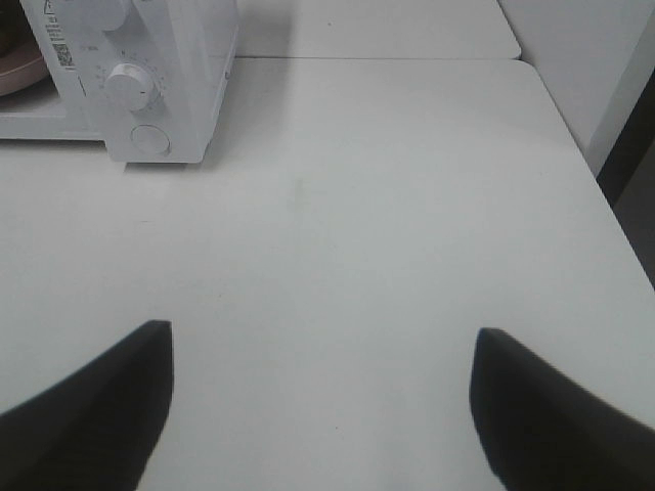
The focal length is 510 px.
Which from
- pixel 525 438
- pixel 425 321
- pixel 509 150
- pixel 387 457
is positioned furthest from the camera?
pixel 509 150

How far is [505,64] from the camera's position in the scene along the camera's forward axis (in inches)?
26.79

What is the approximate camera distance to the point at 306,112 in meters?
0.614

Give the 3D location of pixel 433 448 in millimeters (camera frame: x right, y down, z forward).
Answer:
(70, 147, 340)

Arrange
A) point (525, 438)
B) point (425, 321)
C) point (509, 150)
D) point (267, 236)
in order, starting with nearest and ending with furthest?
point (525, 438) < point (425, 321) < point (267, 236) < point (509, 150)

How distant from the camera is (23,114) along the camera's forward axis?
501 millimetres

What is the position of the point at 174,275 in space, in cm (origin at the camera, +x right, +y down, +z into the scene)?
(-13.2, 4.3, 44.4)

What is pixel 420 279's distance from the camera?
0.438 m

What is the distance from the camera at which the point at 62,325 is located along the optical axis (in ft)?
1.349

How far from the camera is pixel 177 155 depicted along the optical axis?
0.521 m

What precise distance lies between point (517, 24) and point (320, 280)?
0.542 metres

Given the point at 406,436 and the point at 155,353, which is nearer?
the point at 155,353

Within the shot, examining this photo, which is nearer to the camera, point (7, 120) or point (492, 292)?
point (492, 292)

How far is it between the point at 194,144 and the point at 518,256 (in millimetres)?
325

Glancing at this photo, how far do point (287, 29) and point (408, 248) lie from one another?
446 millimetres

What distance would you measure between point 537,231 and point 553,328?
106 mm

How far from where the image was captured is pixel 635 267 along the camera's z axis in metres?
0.448

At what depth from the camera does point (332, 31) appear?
0.753 m

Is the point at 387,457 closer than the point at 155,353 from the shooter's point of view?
No

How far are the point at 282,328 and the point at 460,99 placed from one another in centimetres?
38.1

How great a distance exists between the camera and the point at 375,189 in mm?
518

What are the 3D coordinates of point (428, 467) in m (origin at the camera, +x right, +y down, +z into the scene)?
(0.065, 0.156, 0.332)

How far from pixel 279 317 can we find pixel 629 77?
1.346 feet
